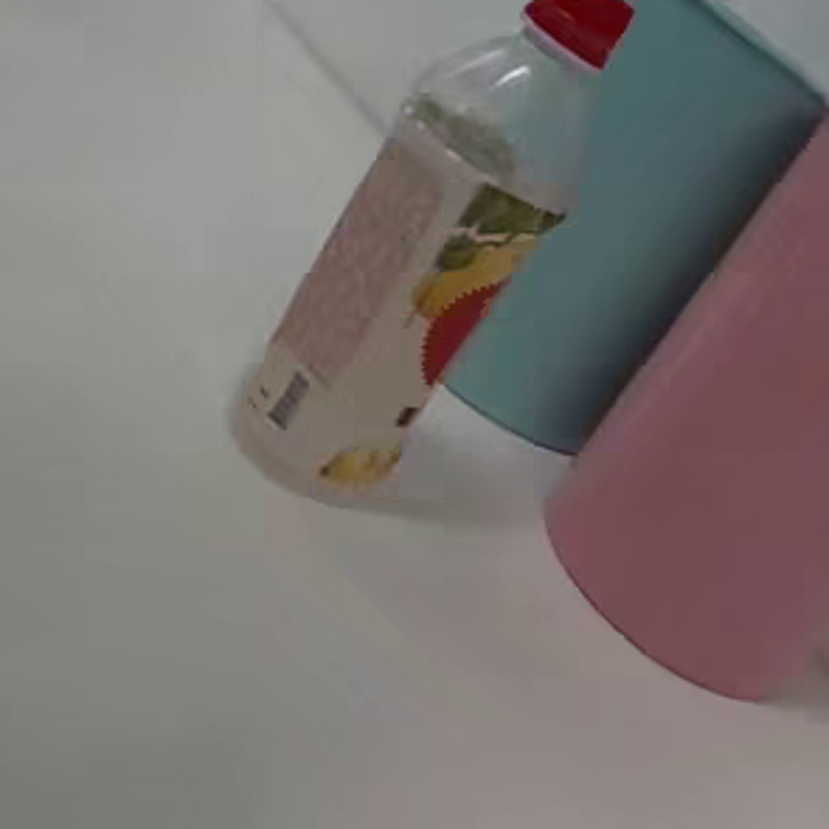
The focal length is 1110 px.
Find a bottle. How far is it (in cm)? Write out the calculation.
Position in the image: (473, 164)
Edge pixels: (364, 183), (513, 269)
Size in pixels = sqrt((513 - 364)**2 + (269 - 183)**2) = 172 px
True size ~ 5.8 cm
Distance = focal length * true size / size in pixels = 1110 * 5.8 / 172 = 37.4 cm
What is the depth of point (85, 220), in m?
0.478
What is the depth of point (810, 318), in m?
0.426
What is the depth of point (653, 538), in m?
0.475
